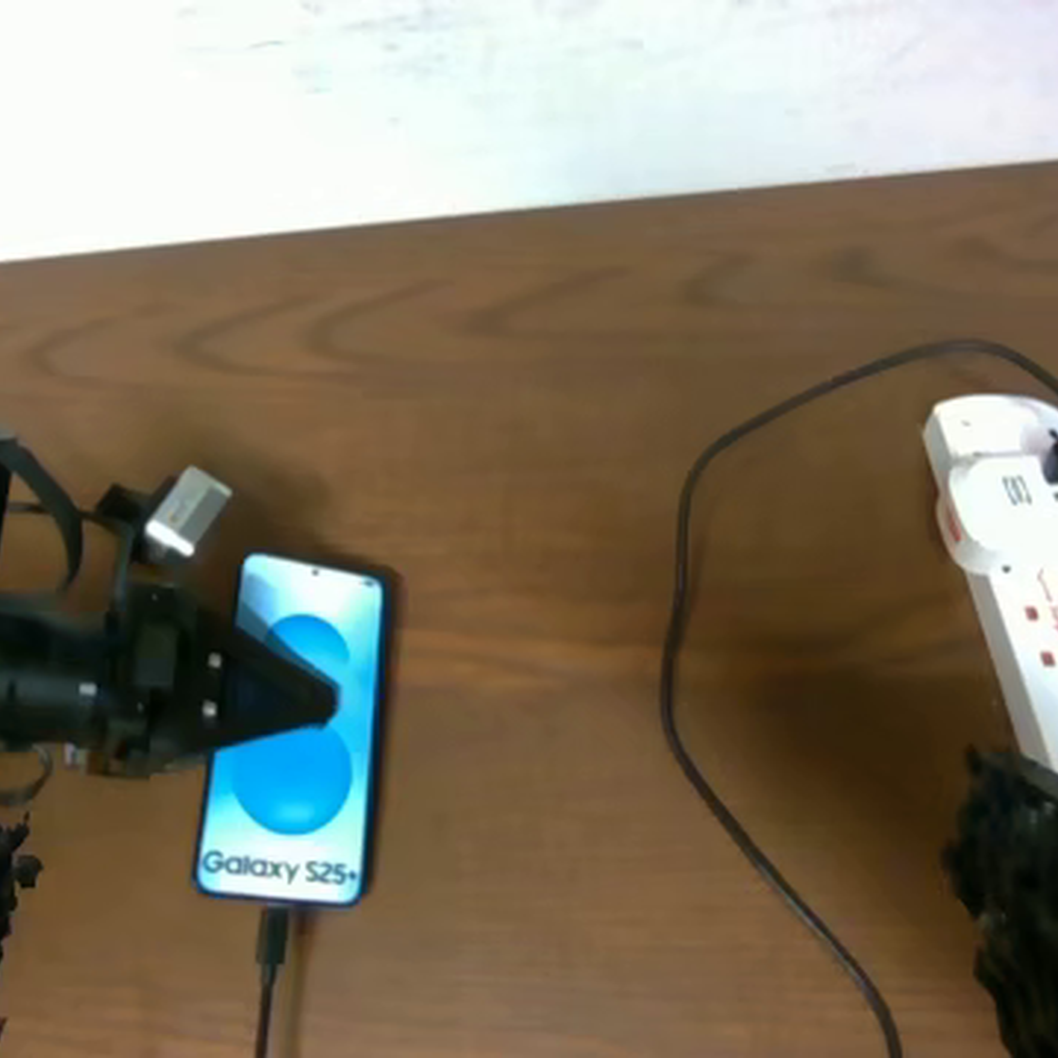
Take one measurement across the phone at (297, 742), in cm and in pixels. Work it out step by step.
Physical size ≈ 15.9 cm
Endpoints: (278, 900), (320, 564)
Apparent size = √((320 - 278)² + (900 - 564)²) = 339 px
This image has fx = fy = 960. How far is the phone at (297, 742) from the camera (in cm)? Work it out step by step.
Distance = focal length · physical size / apparent size = 960 · 15.9 / 339 = 45.0 cm
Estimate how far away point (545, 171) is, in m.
0.615
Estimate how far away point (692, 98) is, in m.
0.567
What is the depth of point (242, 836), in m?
0.426
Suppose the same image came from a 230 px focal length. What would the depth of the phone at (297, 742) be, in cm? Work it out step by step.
Distance = focal length · physical size / apparent size = 230 · 15.9 / 339 = 10.8 cm
